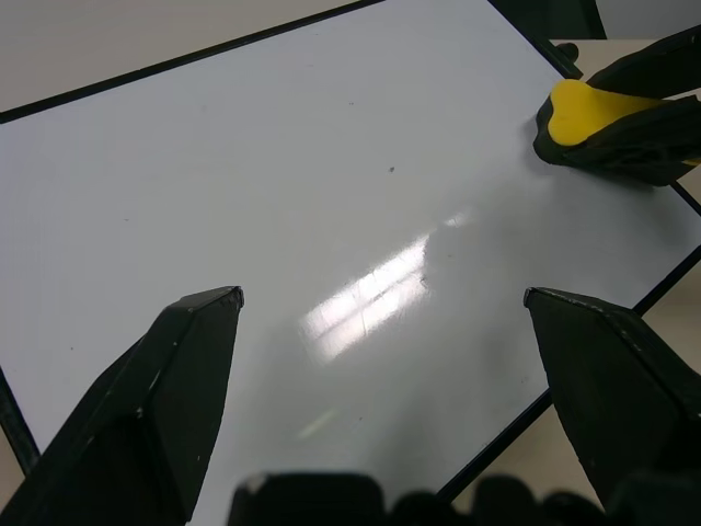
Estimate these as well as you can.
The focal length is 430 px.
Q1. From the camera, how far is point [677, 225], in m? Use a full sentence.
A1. Seen from the camera, point [677, 225] lies at a depth of 0.202 m.

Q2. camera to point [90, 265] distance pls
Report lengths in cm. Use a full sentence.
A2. Looking through the camera, point [90, 265] is about 14.7 cm away.

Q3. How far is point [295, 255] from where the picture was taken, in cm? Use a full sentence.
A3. The range from the camera to point [295, 255] is 16.5 cm.

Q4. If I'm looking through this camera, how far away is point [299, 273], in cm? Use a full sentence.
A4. From the viewpoint of this photo, point [299, 273] is 16.2 cm away.

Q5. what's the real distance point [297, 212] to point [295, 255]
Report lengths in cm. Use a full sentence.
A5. The distance of point [297, 212] from point [295, 255] is about 1.9 cm.

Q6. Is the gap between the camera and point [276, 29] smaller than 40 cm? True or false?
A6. true

